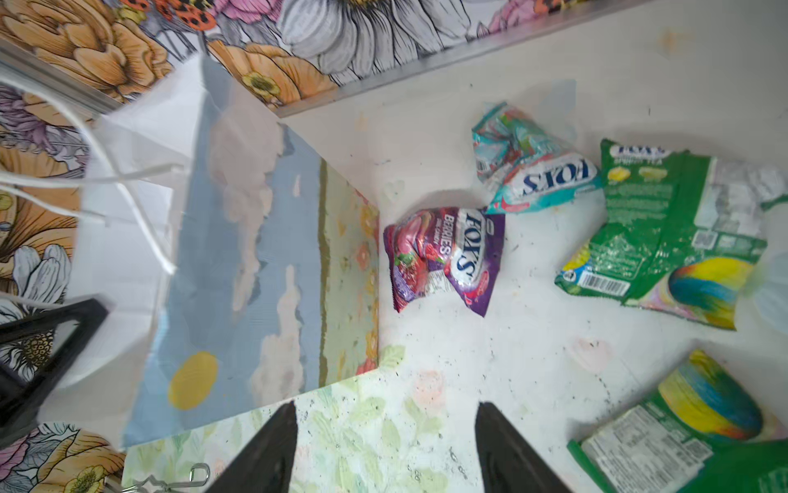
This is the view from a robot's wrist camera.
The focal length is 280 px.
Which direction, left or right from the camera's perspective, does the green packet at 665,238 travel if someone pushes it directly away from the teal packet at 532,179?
right
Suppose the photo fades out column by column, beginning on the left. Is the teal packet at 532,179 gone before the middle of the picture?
no
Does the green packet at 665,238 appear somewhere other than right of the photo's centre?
no
